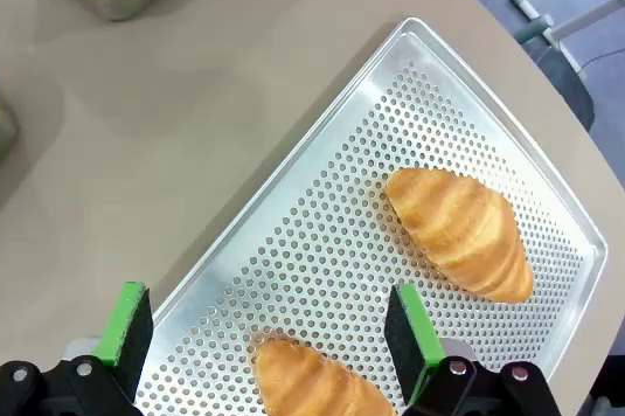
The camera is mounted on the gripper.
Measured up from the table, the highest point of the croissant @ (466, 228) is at 0.05 meters.
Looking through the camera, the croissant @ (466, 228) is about 0.25 meters away.
